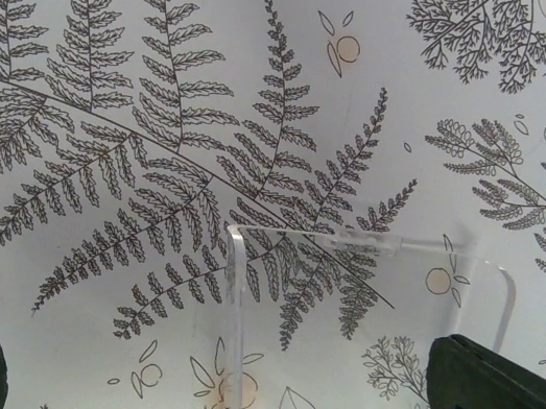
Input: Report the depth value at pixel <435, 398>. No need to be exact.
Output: 97 millimeters
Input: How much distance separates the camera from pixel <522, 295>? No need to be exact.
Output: 153 millimeters
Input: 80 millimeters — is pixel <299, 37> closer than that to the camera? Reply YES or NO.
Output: NO
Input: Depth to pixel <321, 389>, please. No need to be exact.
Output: 133 millimeters
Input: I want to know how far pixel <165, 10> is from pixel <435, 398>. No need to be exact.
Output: 110 millimeters
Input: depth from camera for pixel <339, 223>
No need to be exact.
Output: 133 millimeters
